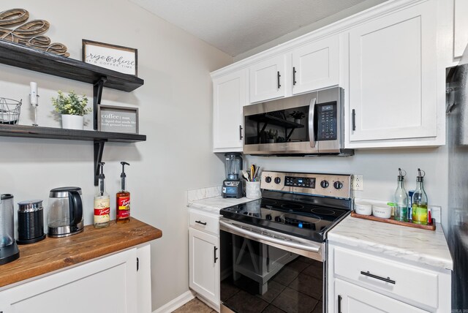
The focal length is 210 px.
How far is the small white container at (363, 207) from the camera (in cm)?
148.6
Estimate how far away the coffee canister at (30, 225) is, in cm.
107.5
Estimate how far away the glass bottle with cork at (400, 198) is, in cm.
141.7
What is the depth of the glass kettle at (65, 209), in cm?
117.4
